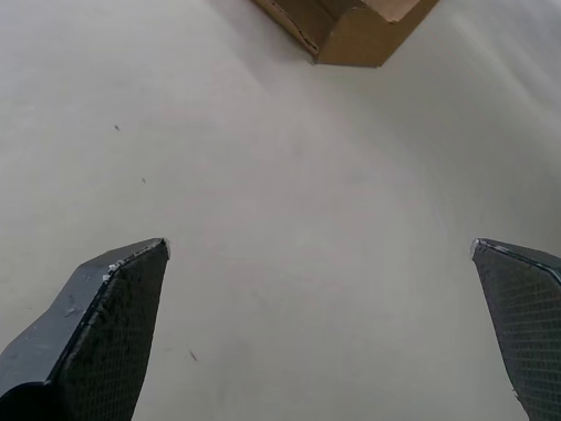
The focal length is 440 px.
Compute the depth of pixel <56, 392> in camera coordinates. Answer: About 0.060 m
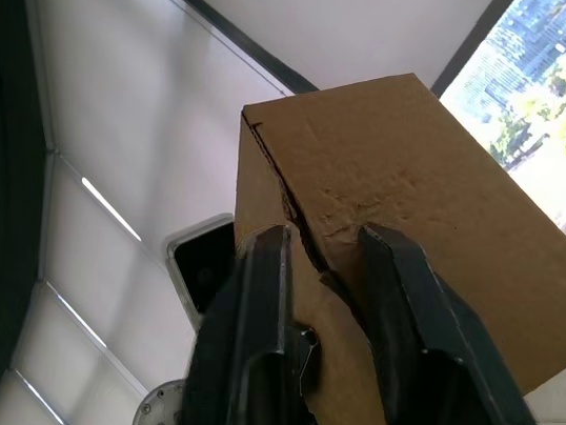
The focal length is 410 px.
Compute the depth of pixel <208, 221> in camera coordinates. Answer: About 0.234 m
